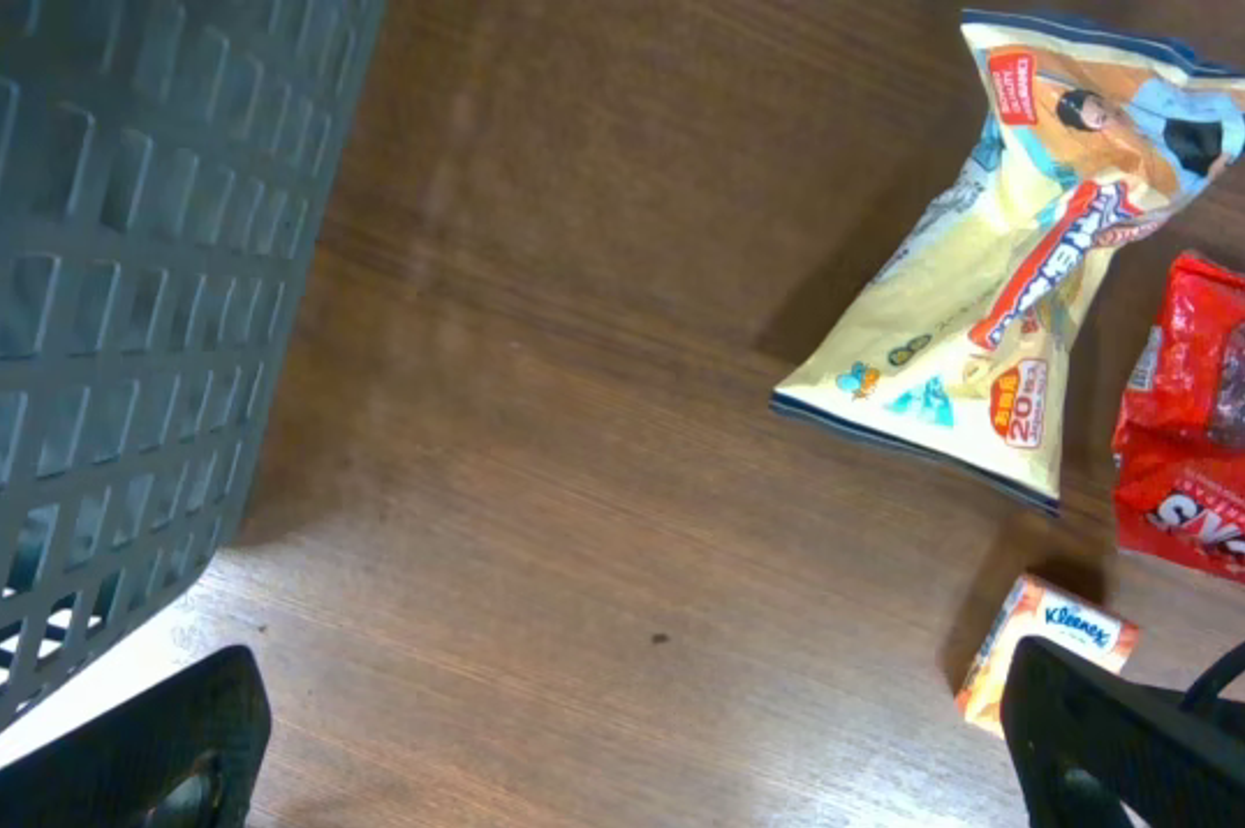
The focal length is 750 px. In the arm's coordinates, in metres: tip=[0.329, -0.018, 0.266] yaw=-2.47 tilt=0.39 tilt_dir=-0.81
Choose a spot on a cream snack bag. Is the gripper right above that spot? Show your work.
Cream snack bag: pixel (1125, 123)
Where the gripper would land: (659, 447)
Gap right in the picture: about 0.165 m
Gap up in the picture: about 0.128 m
Picture right, in the arm's axes = (cos(yaw), sin(yaw)) = (cos(-2.47), sin(-2.47)) = (-0.783, -0.622)
Picture up, in the arm's axes = (-sin(yaw), cos(yaw)) = (0.622, -0.783)
Move = gap right * picture right + gap up * picture up = 0.165 * (-0.783, -0.622) + 0.128 * (0.622, -0.783) = (-0.050, -0.203) m
Target = tip + move = (0.329, -0.018) + (-0.050, -0.203) = (0.279, -0.221) m
Distance to move = sqrt((-0.050)^2 + (-0.203)^2) = 0.209 m
Lined up (within 0.02 m)? 0.209 >= 0.02, so no
